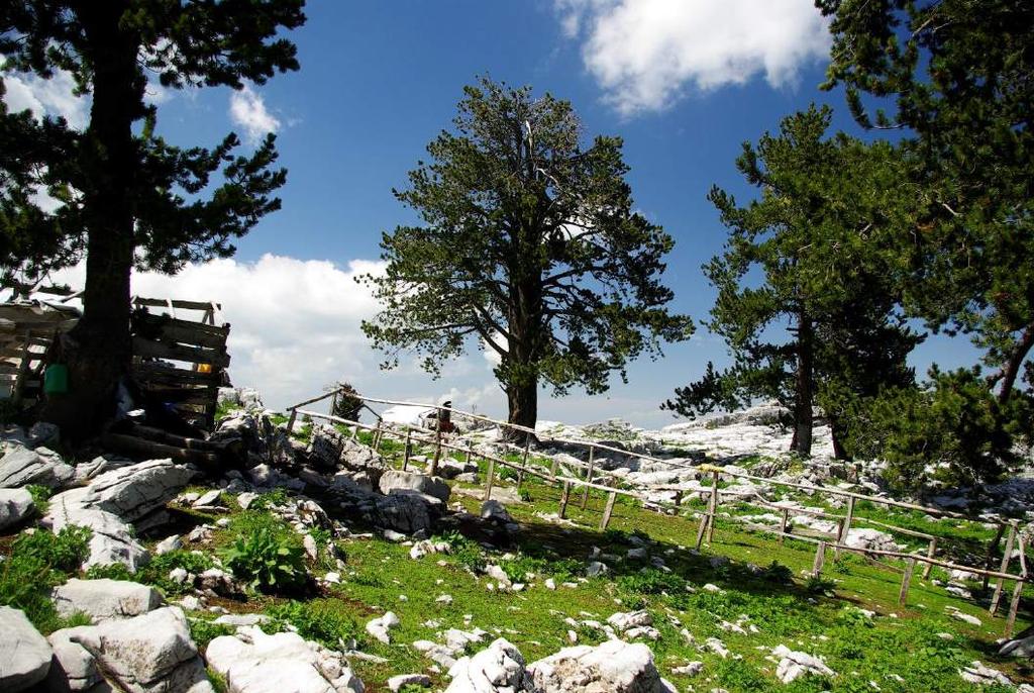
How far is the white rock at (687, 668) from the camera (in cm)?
743.6
